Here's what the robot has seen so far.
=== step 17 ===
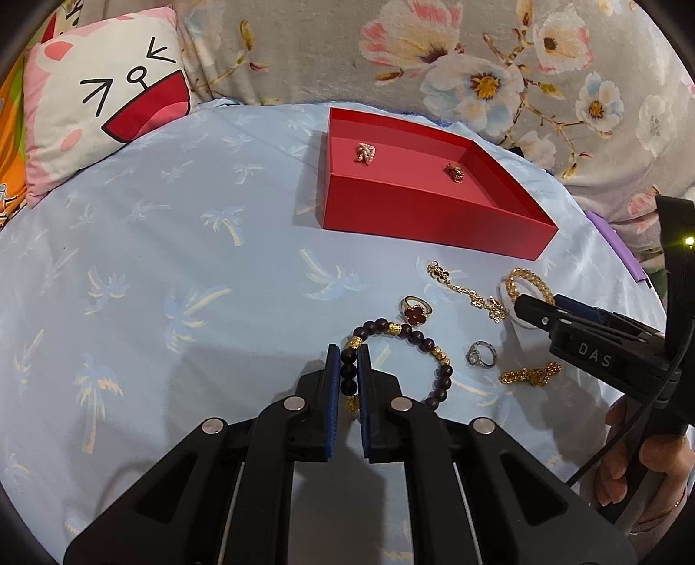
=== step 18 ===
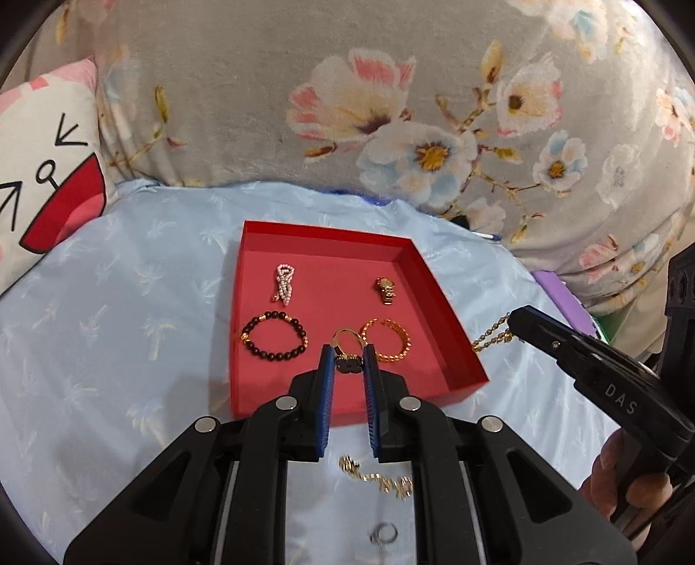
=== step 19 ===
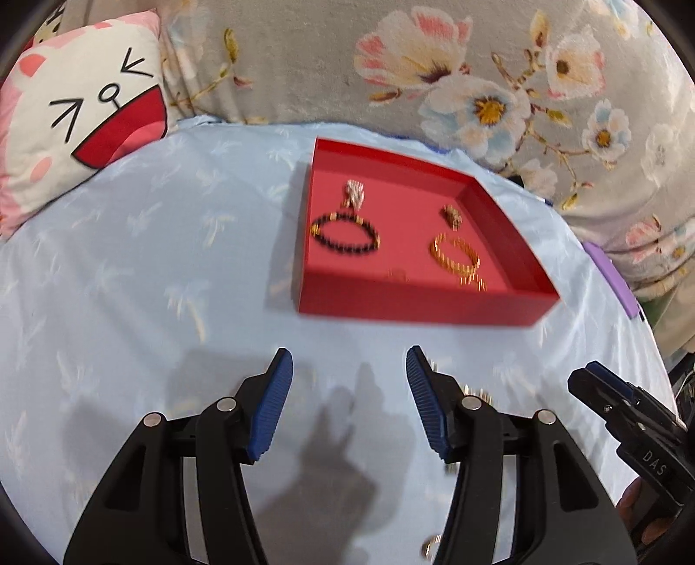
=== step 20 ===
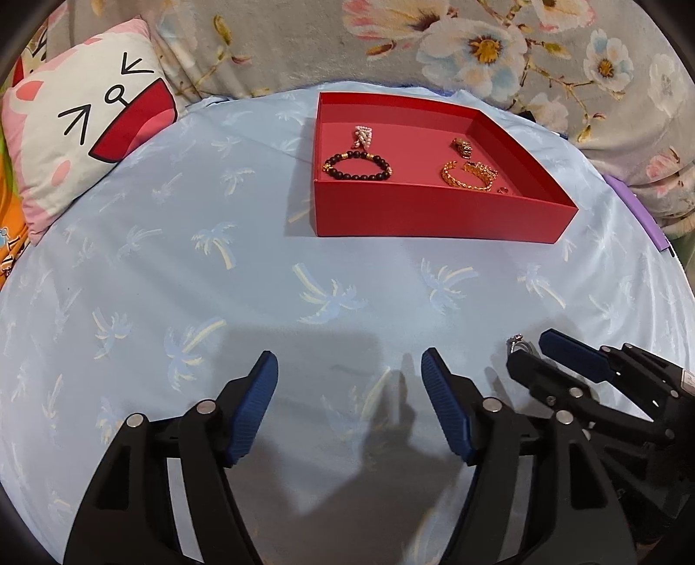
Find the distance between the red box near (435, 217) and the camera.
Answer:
18 cm
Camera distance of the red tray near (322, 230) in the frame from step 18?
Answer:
35 cm
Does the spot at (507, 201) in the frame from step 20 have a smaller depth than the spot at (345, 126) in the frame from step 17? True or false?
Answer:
true
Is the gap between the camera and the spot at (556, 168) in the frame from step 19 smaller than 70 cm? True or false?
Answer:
true
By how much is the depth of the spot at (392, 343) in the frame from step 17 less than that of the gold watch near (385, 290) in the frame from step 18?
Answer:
19 cm
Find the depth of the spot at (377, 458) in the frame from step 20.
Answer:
11 cm
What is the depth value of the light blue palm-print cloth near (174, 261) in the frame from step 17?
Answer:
16 cm
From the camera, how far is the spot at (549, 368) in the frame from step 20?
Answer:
10 cm
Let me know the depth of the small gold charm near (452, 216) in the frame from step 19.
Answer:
32 cm
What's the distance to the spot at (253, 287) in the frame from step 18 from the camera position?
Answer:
30 cm
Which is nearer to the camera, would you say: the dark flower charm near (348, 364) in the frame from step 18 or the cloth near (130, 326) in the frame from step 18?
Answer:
the dark flower charm
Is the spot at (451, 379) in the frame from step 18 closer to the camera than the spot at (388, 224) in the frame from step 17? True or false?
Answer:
false
